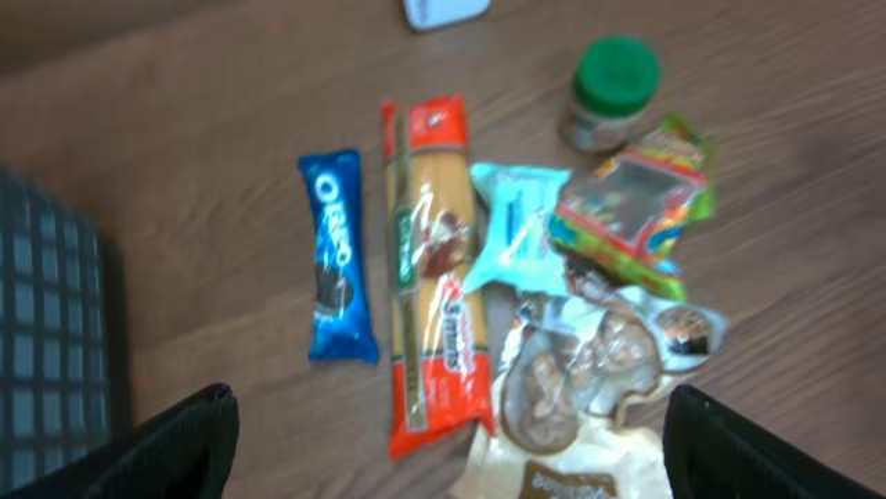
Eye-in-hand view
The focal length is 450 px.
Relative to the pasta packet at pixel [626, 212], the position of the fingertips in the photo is lower.
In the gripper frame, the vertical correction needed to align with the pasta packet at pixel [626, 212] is 5.9 cm down.
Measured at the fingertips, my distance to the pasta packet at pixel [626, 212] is 30.8 cm.
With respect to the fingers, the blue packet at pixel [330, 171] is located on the left.
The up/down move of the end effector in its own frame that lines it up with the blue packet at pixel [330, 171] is 4.1 cm down.
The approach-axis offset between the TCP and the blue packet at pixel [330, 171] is 32.2 cm.
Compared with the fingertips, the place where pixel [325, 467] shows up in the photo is lower.
